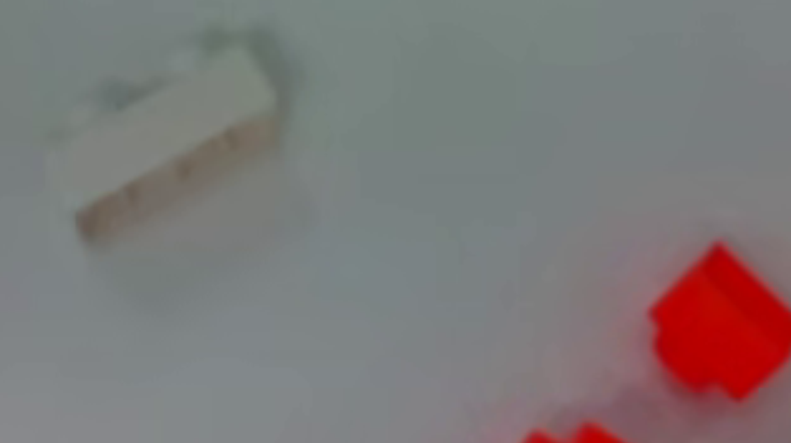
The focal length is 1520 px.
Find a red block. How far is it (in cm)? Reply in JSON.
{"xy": [724, 333], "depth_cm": 19.6}
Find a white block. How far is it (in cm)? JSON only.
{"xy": [182, 132], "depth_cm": 21.2}
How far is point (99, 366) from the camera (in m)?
0.205
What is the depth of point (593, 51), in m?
0.221
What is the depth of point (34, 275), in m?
0.210
